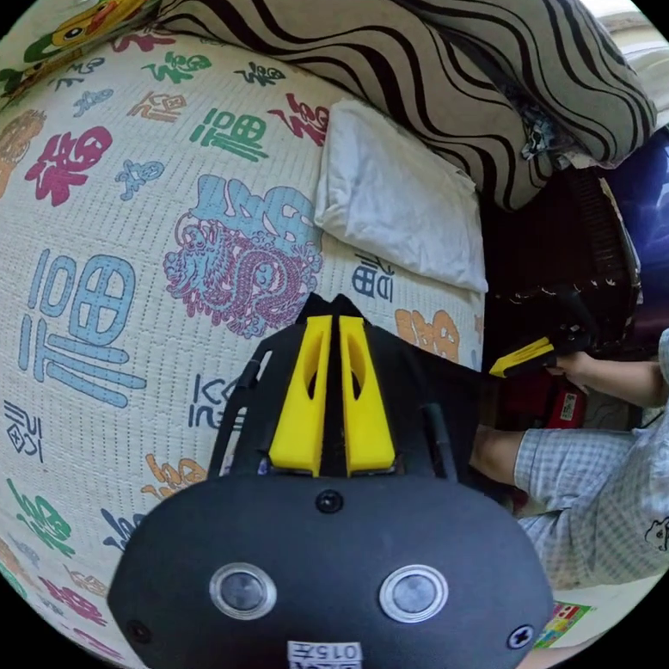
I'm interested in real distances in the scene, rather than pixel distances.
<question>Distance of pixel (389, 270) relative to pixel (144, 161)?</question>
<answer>14.5 inches</answer>
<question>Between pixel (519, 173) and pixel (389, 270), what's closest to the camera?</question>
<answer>pixel (389, 270)</answer>
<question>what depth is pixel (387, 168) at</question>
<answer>13.3 inches</answer>
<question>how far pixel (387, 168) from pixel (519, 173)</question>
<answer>17.5 inches</answer>
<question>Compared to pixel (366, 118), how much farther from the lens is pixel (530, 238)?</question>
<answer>8.7 inches</answer>
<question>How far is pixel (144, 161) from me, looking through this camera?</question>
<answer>7.4 inches</answer>
